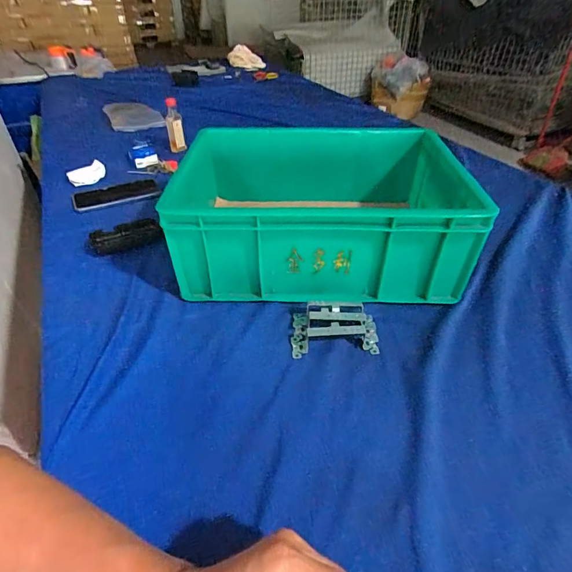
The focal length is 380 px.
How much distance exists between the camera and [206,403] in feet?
1.357

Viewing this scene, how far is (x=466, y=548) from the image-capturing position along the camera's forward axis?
0.304 meters

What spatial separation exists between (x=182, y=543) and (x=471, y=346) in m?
0.375

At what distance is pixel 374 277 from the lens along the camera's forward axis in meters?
0.504

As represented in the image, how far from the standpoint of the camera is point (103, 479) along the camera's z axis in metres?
0.345

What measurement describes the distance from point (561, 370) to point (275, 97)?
1.287m

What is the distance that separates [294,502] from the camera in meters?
0.331

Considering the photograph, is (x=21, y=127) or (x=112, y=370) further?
(x=21, y=127)

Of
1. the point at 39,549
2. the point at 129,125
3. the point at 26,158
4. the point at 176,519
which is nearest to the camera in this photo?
the point at 39,549

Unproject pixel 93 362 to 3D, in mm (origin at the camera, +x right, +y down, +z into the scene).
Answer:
(-223, 89, 437)

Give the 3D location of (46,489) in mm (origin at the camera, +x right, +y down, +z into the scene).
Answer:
(-180, 153, 284)

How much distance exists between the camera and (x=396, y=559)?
0.297m

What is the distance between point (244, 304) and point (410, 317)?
0.736 feet

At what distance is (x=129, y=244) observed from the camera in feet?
2.052

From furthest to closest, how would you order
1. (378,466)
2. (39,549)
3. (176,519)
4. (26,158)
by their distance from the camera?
(26,158), (378,466), (176,519), (39,549)

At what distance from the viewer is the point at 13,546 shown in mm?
250

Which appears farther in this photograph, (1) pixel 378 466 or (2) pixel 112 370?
(2) pixel 112 370

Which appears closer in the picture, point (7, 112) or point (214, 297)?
point (214, 297)

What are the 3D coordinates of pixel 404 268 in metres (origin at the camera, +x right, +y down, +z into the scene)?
(0.155, -0.023, 0.493)

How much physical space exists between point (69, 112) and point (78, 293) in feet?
2.907

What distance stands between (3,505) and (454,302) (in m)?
0.515

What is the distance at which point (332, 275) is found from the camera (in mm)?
503

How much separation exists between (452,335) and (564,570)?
244 mm
